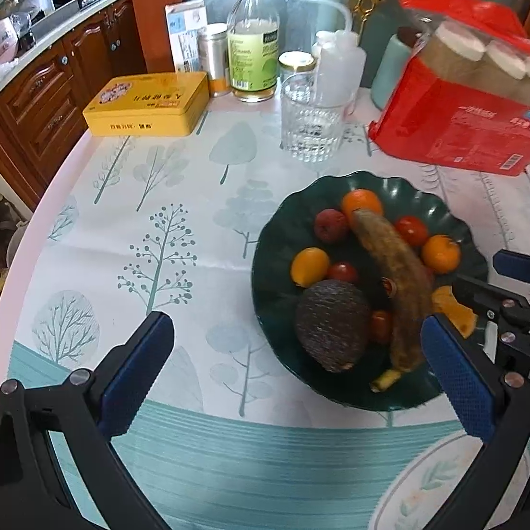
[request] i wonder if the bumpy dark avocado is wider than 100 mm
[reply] No
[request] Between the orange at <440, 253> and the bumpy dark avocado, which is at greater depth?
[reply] orange
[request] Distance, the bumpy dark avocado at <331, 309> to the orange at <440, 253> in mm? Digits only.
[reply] 137
